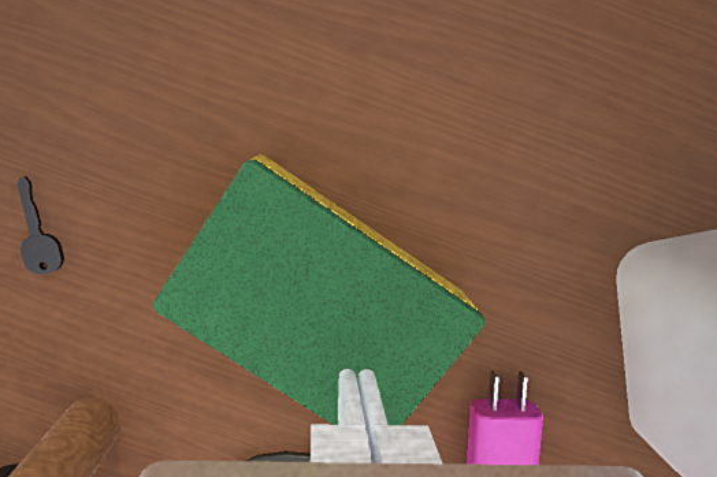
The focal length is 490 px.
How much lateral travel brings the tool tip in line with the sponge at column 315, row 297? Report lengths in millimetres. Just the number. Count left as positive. +15
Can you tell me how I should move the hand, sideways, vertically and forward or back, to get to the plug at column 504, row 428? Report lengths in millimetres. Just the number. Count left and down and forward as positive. (-71, +37, +29)
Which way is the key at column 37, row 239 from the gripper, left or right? left
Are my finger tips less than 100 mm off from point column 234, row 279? Yep.
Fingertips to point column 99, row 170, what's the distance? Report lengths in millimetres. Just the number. 147
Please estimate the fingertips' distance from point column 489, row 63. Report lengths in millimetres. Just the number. 145
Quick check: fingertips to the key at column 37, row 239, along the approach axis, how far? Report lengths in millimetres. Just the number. 55
